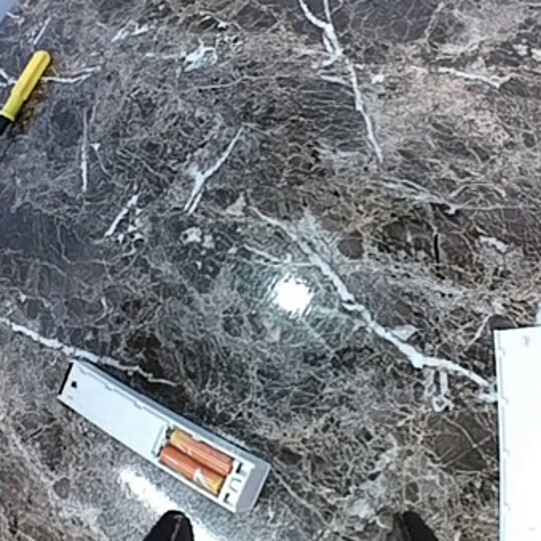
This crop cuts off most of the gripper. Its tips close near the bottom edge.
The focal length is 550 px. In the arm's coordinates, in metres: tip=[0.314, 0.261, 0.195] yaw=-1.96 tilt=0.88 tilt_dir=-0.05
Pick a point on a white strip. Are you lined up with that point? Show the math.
White strip: at (530, 457)
Where the gripper would land if lowered straight down: (430, 486)
Offset right in the image ≈ 0.051 m
Offset up in the image ≈ 0.011 m
Image right, in the arm's axes = (cos(yaw), sin(yaw)) = (cos(-1.96), sin(-1.96)) = (-0.379, -0.925)
Image up, in the arm's axes = (-sin(yaw), cos(yaw)) = (0.925, -0.379)
Move = offset right · image right + offset up · image up = 0.051 · (-0.379, -0.925) + 0.011 · (0.925, -0.379) = (-0.009, -0.051) m
Goal = tip + move = (0.314, 0.261) + (-0.009, -0.051) = (0.305, 0.210) m
Distance to move = √((-0.009)² + (-0.051)²) = 0.052 m
Lined up (within 0.02 m)? 0.052 ≥ 0.02, so no
